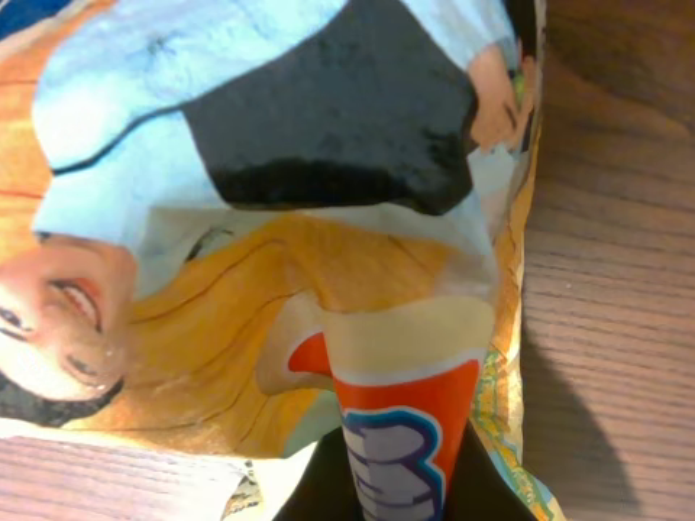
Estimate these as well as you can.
1. Tell me the depth offset from the spot at (468, 440) to the spot at (530, 203).
about 3.0 cm
2. Depth reading at the spot at (464, 411)?
about 6.1 cm
3. What's the spatial distance between the spot at (530, 203) and the spot at (637, 275)?
about 3.3 cm
4. How far from the camera would you say the spot at (607, 484) is?
about 13.8 cm
5. Let me know the depth of the spot at (614, 38).
about 8.4 cm
6. Let me know the depth of the spot at (519, 311).
about 11.1 cm
